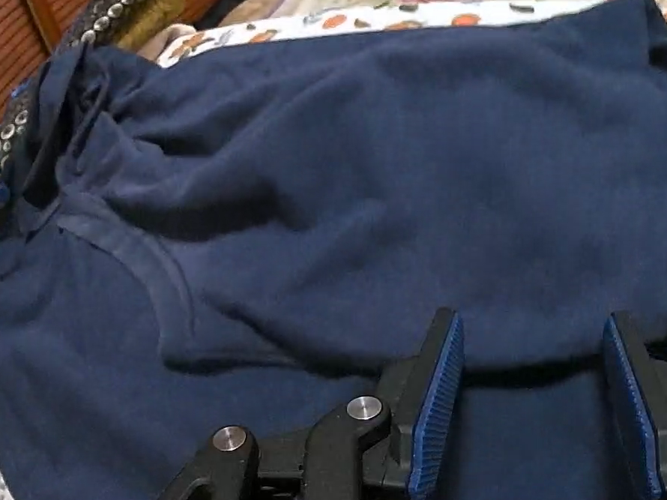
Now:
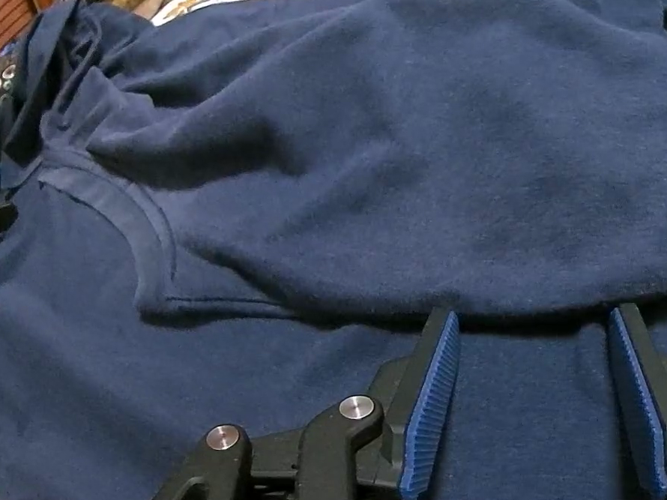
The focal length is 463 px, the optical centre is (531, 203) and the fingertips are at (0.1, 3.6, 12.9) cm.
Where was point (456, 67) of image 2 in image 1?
[444, 124]
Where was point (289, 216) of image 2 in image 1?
[294, 272]
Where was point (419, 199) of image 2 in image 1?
[412, 255]
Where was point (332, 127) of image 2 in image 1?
[330, 185]
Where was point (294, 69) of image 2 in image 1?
[292, 128]
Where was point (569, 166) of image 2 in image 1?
[550, 223]
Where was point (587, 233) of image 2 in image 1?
[564, 290]
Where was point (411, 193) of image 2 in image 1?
[405, 250]
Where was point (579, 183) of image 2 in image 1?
[558, 241]
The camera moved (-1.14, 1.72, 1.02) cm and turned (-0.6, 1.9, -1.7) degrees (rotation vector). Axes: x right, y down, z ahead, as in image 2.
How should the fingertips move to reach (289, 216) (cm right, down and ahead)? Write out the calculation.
Same point in image 1: (294, 272)
Lens distortion: too large to triangulate
Depth by eye ≈ 14.8 cm
Right of the camera ≈ -8.6 cm
Down from the camera ≈ 0.5 cm
From the fingertips = (right, down, depth) − fingertips = (-8.6, 0.5, 14.8) − (0.1, 3.6, 12.9) = (-8.7, -3.1, 1.9) cm
Between the fingers? no
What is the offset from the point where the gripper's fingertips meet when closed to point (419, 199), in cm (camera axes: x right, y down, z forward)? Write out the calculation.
Same point in image 1: (412, 255)
Lens distortion: small
Corrected for the turn = (412, 255) rotated by (0.6, -1.9, 1.7) degrees = (394, 247)
Shift in y = 247 − 199 = 48 px
Pixels from centre = 247 − 203 = 44 px
Depth = (focal length × move down − pixels from centre × move ahead) ÷ shift = (463 × 1.72 − 44 × 1.02) ÷ 48 = (796.36 − 44.88) ÷ 48 = 751.48 ÷ 48 = 15.7 cm
Right of the camera = (x − centre x) × depth ÷ focal length = (419 − 531) × 15.7 ÷ 463 = -3.8 cm
Down from the camera = (y − centre y) × depth ÷ focal length = (199 − 203) × 15.7 ÷ 463 = -0.1 cm
From the fingertips = (right, down, depth) − fingertips = (-3.8, -0.1, 15.7) − (0.1, 3.6, 12.9) = (-3.9, -3.7, 2.8) cm
Between the fingers? no
